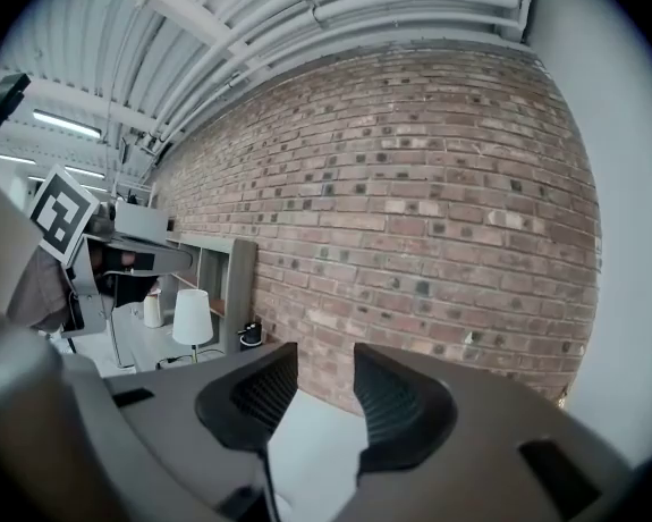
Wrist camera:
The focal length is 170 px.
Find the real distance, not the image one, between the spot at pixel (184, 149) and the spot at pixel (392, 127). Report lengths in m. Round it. Approximately 2.28m
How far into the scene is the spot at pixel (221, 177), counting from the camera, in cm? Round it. Approximately 95cm
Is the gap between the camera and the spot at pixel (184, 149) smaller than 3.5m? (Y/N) Y
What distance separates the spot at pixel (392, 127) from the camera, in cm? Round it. Approximately 51cm
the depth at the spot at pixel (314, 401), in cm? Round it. Approximately 56cm
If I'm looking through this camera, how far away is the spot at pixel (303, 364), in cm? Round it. Approximately 62cm
